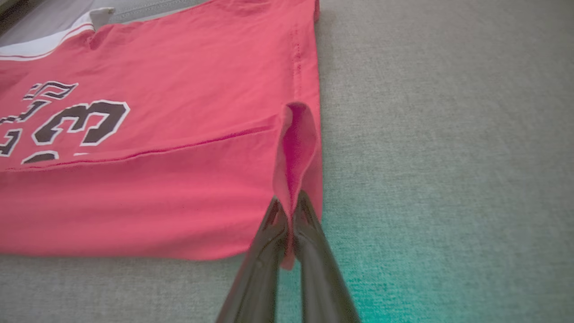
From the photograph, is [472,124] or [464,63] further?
[464,63]

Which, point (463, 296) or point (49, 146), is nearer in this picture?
point (463, 296)

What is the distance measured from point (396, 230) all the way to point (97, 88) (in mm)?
251

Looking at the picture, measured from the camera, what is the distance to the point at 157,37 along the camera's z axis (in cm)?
21.1

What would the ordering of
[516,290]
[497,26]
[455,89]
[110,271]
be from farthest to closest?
[497,26]
[455,89]
[110,271]
[516,290]

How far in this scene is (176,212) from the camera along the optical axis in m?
0.118

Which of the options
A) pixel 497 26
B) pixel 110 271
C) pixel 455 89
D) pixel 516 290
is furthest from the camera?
pixel 497 26

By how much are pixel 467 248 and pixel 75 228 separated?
20.6 cm

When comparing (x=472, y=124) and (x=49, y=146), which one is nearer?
(x=472, y=124)

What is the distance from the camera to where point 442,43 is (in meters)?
0.165

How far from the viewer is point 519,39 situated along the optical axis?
0.530 feet

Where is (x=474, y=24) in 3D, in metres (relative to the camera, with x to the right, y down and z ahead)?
(0.158, -0.131, 0.176)

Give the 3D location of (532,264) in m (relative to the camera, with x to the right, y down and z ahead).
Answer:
(0.111, 0.038, 0.094)

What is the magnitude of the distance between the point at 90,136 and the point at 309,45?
0.558 feet

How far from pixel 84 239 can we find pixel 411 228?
0.572 feet

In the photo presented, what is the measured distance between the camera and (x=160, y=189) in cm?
12.4

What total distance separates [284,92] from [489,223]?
0.133m

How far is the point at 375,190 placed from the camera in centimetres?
11.6

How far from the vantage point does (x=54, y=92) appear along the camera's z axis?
0.623 feet

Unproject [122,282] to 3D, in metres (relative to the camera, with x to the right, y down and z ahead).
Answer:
(-0.085, 0.053, 0.111)

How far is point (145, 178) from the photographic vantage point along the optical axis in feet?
0.422

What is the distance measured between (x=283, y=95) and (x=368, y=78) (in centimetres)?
6.2

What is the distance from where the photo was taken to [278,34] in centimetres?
17.6
